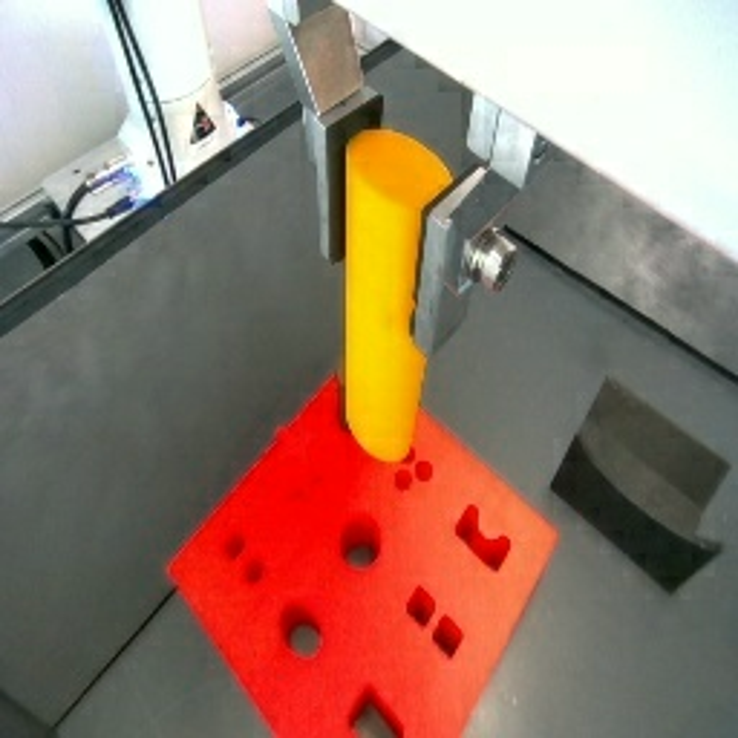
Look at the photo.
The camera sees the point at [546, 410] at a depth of 48.8 centimeters.
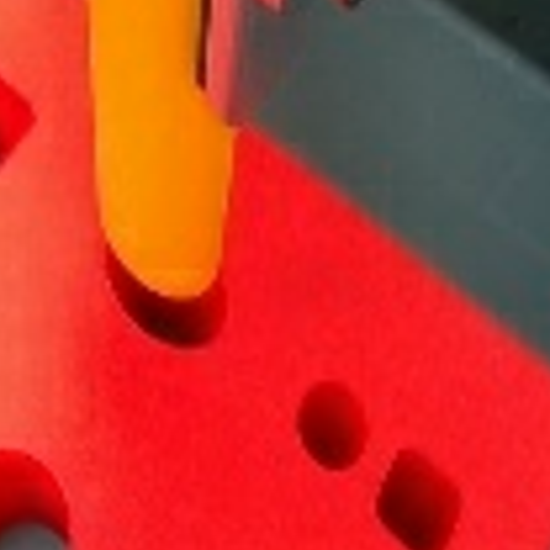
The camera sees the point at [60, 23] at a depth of 26.0 centimeters.
